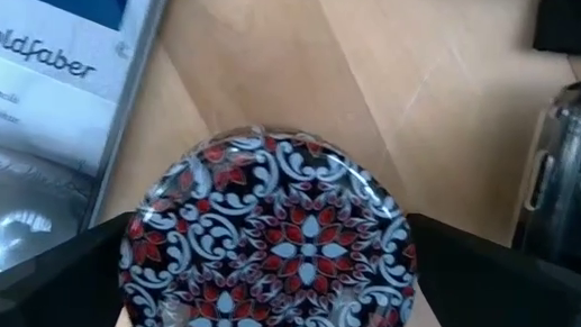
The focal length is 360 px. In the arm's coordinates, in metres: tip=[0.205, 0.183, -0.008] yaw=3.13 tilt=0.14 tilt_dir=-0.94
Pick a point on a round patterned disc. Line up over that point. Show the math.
Round patterned disc: at (265, 261)
Going straight down, the gripper lands at: (275, 231)
Error right in the picture ≈ -0.002 m
Error up in the picture ≈ 0.004 m
Picture right, in the arm's axes = (cos(yaw), sin(yaw)) = (cos(3.13), sin(3.13)) = (-1.000, 0.012)
Picture up, in the arm's axes = (-sin(yaw), cos(yaw)) = (-0.012, -1.000)
Move = error right * picture right + error up * picture up = -0.002 * (-1.000, 0.012) + 0.004 * (-0.012, -1.000) = (0.002, -0.004) m
Target = tip + move = (0.205, 0.183) + (0.002, -0.004) = (0.207, 0.179) m
Length of the move = sqrt(0.002^2 + (-0.004)^2) = 0.004 m
Lined up before the move (within 0.02 m)? 0.004 < 0.02, so yes
